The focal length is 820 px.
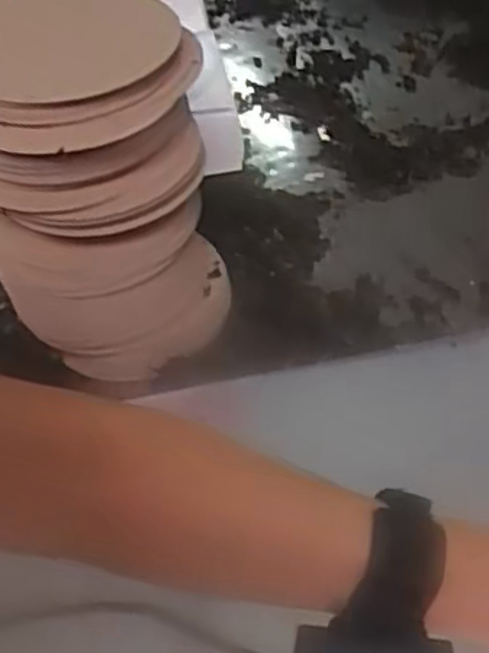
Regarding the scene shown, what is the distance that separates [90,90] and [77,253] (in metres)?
0.114

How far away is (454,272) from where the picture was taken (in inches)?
25.87

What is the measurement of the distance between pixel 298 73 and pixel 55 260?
1.396ft

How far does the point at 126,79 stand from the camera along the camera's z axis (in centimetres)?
47.2

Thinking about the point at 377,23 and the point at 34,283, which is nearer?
the point at 34,283

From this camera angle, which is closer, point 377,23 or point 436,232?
point 436,232

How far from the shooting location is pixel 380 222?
0.704 meters

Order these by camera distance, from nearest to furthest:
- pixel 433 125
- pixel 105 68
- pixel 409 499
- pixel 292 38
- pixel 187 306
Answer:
1. pixel 409 499
2. pixel 105 68
3. pixel 187 306
4. pixel 433 125
5. pixel 292 38

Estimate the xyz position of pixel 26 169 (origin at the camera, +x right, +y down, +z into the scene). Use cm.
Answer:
(-12.5, -9.1, 49.7)

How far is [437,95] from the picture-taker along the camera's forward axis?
0.826m

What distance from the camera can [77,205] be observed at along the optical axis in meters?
0.515

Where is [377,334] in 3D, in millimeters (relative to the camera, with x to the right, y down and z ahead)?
(104, 6, 633)

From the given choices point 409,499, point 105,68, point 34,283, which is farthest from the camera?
point 34,283

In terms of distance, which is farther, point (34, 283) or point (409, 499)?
point (34, 283)

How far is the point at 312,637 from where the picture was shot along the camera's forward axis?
35.4 cm

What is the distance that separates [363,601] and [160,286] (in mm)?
281

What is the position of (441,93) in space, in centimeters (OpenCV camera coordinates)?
(20.2, -23.8, 82.8)

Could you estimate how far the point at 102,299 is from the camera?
555mm

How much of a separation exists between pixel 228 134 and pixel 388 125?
17.3cm

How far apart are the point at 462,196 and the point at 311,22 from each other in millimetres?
334

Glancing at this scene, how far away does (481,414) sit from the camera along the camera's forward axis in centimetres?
58.7

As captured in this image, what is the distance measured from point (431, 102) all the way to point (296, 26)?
205 millimetres

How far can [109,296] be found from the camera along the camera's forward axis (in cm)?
55.6
